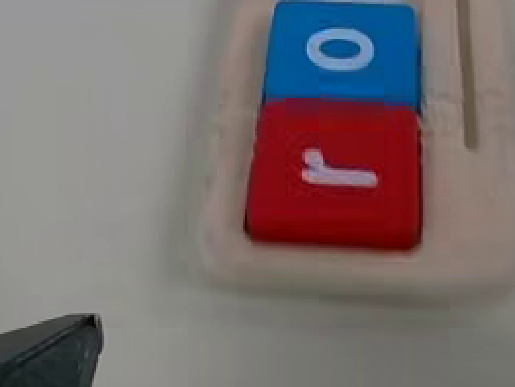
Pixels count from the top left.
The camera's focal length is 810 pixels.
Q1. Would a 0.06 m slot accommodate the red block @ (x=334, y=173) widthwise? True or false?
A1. true

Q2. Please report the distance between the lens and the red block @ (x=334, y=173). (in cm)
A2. 16.5 cm

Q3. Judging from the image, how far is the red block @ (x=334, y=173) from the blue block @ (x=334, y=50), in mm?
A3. 37 mm

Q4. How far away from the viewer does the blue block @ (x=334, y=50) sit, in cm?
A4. 18.5 cm

